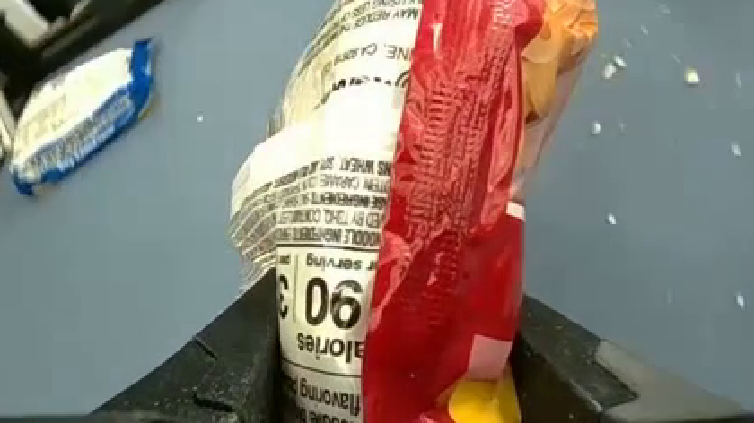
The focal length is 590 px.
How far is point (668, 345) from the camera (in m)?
0.162
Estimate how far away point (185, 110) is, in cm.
40.7
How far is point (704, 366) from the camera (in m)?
0.154
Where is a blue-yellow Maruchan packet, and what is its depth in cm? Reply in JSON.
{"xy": [85, 106], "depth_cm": 43.3}
